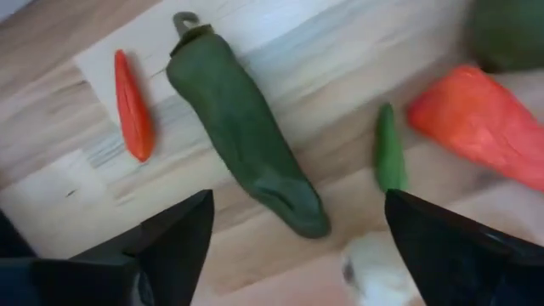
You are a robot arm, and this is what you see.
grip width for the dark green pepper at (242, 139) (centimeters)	3.3
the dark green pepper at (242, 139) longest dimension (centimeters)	14.3
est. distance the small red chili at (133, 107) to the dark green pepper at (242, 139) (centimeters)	6.7
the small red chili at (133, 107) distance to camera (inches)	5.9
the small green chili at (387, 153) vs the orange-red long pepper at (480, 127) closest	orange-red long pepper
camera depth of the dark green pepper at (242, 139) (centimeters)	13.3
